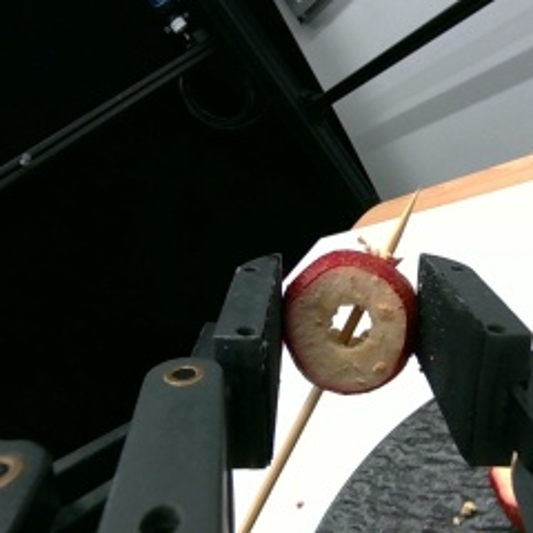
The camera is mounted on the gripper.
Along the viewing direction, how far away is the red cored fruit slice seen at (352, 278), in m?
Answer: 0.088 meters
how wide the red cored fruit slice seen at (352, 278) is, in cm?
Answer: 2.4 centimeters
